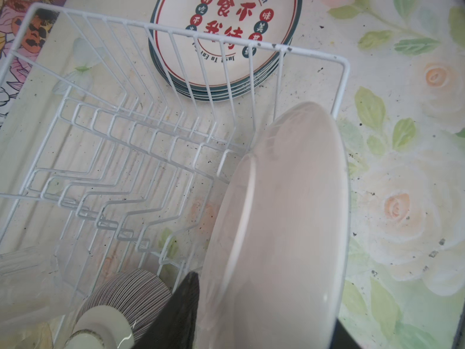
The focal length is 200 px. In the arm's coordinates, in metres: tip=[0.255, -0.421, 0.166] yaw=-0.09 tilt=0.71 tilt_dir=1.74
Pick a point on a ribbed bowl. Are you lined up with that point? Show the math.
Ribbed bowl: pixel (129, 295)
Where the gripper would land if lowered straight down: (271, 244)
Gap right in the image ≈ -0.139 m
Gap up in the image ≈ -0.041 m
Image right, in the arm's axes = (cos(yaw), sin(yaw)) = (cos(-0.09), sin(-0.09)) = (0.996, -0.090)
Image up, in the arm's axes = (-sin(yaw), cos(yaw)) = (0.090, 0.996)
Move = gap right × image right + gap up × image up = -0.139 × (0.996, -0.090) + (-0.041) × (0.090, 0.996) = (-0.142, -0.028) m
Goal = tip + move = (0.255, -0.421) + (-0.142, -0.028) = (0.113, -0.449) m
Length of the move = √((-0.142)² + (-0.028)²) = 0.145 m
Lined up (within 0.02 m)? 0.145 ≥ 0.02, so no
